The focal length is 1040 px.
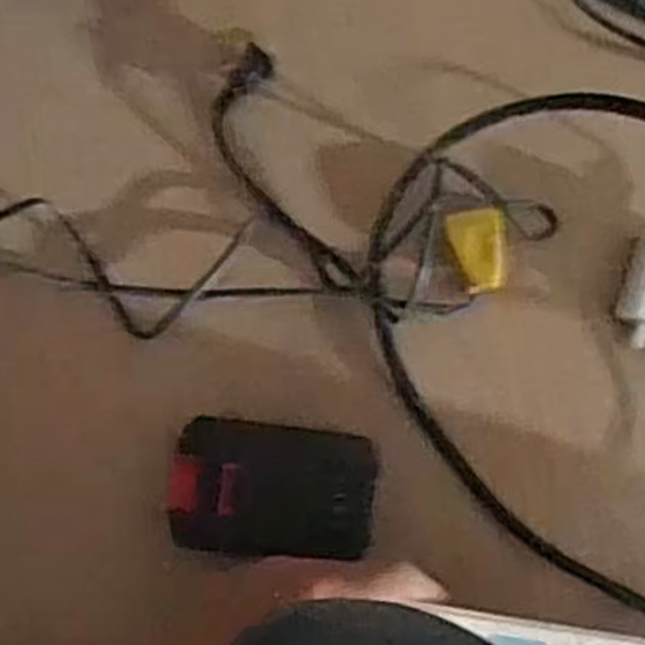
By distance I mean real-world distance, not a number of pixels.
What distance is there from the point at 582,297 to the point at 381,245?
0.442 ft

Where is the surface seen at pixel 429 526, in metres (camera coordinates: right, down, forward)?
(0.066, 0.125, 0.628)

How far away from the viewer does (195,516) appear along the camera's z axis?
0.569m

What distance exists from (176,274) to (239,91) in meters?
0.121

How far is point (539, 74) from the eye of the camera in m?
0.659

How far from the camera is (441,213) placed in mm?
613

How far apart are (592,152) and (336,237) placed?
0.573 feet

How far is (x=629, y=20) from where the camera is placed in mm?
653

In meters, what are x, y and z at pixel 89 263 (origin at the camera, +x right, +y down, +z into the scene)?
(-0.140, -0.035, 0.633)

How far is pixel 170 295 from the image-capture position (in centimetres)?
62.5

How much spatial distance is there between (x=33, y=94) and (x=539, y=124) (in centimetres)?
31.5

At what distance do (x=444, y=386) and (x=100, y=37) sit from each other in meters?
0.301

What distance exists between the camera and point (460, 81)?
665mm

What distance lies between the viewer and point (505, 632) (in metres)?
0.479

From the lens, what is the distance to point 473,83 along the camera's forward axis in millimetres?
664

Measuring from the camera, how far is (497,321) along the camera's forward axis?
64.6cm

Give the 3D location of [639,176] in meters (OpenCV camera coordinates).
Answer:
(0.204, -0.094, 0.663)

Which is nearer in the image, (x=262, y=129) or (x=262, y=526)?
(x=262, y=526)

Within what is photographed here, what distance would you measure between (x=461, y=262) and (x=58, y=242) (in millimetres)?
243

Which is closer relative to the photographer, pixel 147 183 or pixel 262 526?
pixel 262 526

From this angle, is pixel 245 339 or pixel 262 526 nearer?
pixel 262 526
